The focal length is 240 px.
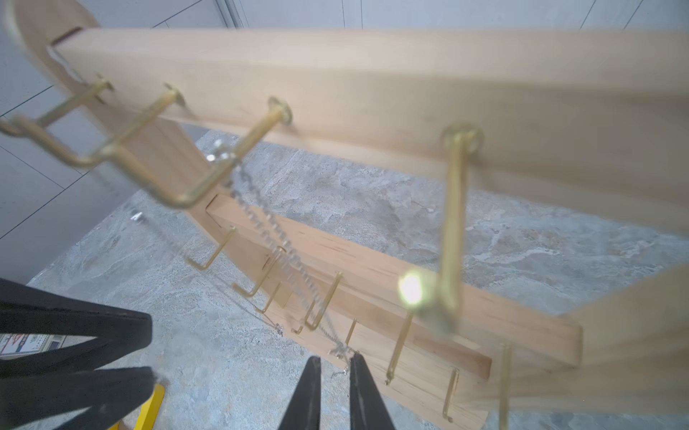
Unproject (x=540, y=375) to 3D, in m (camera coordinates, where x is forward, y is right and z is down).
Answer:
(0.106, 0.091, 0.061)

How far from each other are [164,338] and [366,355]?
0.273 m

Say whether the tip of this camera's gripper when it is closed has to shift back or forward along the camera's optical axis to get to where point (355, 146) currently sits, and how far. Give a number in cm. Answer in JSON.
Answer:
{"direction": "back", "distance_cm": 3.7}

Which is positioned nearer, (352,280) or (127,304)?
(352,280)

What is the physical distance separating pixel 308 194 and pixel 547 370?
35.0 centimetres

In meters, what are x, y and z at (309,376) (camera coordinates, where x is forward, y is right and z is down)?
(0.081, -0.008, 0.046)

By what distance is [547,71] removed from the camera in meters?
0.035

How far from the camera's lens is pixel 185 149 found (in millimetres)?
140

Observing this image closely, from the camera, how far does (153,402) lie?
0.904 feet

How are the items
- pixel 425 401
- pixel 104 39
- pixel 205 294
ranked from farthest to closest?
1. pixel 205 294
2. pixel 425 401
3. pixel 104 39

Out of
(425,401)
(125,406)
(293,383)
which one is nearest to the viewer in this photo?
(125,406)

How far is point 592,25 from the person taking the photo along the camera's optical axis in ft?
0.888

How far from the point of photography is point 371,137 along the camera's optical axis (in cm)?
5.4

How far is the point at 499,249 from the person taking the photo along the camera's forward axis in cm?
29.8

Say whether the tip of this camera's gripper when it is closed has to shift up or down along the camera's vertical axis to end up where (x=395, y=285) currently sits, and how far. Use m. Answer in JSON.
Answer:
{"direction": "up", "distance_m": 0.024}

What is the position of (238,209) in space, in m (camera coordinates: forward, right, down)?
(0.160, -0.063, -0.012)

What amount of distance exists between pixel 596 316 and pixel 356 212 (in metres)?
0.289

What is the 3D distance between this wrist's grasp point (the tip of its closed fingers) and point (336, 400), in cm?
19.8

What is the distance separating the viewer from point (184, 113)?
84 millimetres

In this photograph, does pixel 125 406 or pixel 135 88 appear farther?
pixel 125 406

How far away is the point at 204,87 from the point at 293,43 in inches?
1.30

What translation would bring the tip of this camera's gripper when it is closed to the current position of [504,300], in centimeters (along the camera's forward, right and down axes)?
(0.8, 7.2, -2.2)

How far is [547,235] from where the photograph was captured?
29.5 centimetres

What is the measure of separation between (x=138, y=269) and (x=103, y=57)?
415 millimetres

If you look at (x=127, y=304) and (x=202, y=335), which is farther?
(x=127, y=304)

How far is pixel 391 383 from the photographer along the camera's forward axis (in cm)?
23.7

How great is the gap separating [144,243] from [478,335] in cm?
50.4
